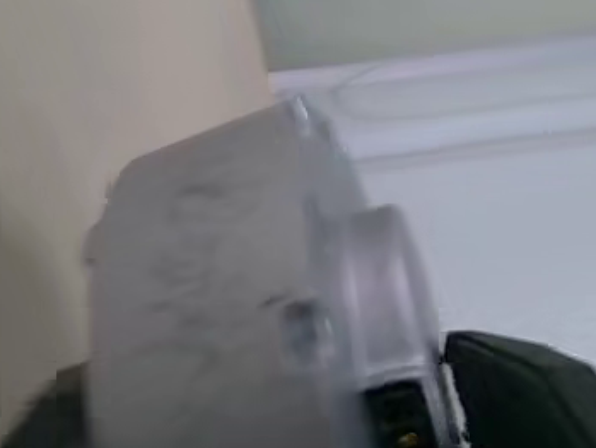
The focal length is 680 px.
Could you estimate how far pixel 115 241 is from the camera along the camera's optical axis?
8.6 cm

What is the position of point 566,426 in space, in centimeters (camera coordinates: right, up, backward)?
(2.8, -2.2, -7.3)

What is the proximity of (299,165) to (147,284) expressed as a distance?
0.082ft

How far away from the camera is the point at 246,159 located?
9.2cm

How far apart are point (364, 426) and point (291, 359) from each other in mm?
14

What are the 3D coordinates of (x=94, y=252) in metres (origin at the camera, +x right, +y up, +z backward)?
(-0.027, -0.004, -0.087)

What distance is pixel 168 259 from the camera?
82mm

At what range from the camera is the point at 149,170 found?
0.10 metres

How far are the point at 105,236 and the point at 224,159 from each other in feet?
0.06

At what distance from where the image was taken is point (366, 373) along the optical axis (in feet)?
0.27

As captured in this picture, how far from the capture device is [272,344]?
0.07m

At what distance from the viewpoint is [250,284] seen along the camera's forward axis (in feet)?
0.25

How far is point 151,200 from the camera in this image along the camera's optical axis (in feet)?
0.29

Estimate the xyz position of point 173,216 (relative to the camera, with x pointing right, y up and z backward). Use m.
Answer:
(-0.016, 0.001, -0.087)

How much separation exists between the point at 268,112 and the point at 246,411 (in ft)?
0.15

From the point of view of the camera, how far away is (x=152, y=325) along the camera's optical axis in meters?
0.08
